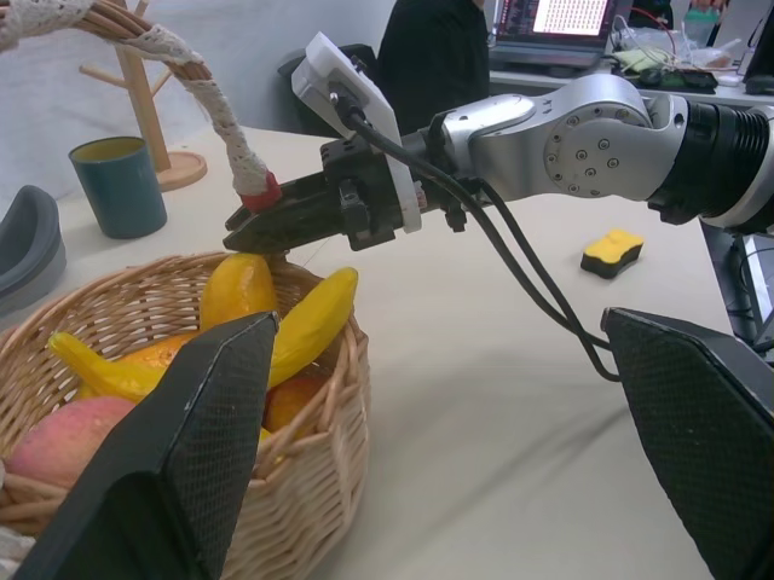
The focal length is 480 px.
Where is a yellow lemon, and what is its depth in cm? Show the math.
Location: (238, 289)
Opposite edges: (201, 297), (271, 277)
Size in the image = √((271 − 201)² + (297 − 277)²) = 73 px
Physical size ≈ 4.2 cm
Depth = focal length × physical size ÷ size in the image = 480 × 4.2 ÷ 73 = 27.6 cm
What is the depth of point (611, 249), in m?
0.478
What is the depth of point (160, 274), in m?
0.318
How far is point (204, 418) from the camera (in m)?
0.066
